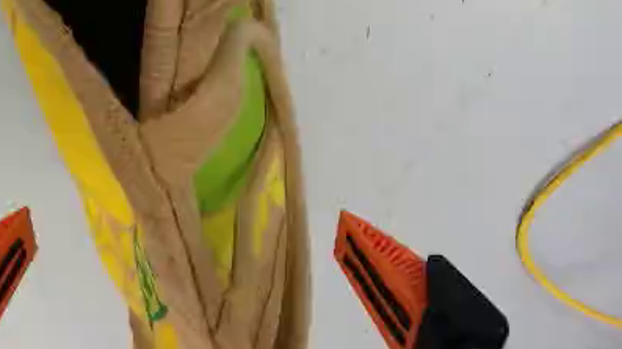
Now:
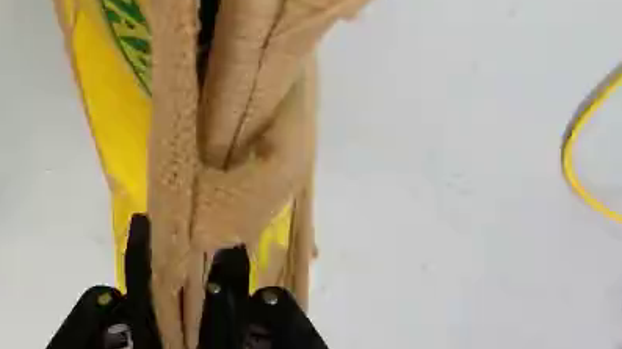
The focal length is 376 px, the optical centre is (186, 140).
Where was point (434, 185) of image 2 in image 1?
hidden
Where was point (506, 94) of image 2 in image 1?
[474, 160]
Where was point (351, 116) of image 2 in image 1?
[311, 164]
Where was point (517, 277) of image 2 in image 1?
hidden
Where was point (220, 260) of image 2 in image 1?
moved
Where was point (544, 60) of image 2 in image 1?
[516, 129]
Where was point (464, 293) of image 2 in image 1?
out of view
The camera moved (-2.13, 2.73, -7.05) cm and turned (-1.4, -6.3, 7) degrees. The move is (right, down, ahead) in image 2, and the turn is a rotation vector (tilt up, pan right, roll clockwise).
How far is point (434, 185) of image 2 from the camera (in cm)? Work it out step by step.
Same point in image 1: hidden, so can't triangulate
Depth ≈ 51.2 cm
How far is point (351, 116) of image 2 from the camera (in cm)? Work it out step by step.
Same point in image 1: (311, 164)
Lens distortion: small
Without the rotation = (311, 164) rotated by (1.4, 6.3, -7) degrees = (360, 137)
Parallax in y = 137 - 116 = 21 px
Pixels from centre = 137 - 140 = -3 px
Depth = (focal length × move down - pixels from centre × move ahead) / parallax = (376 × 2.73 - (-3) × (-7.05)) / 21 = (1026.48 - 21.15) / 21 = 1005.33 / 21 = 47.9 cm
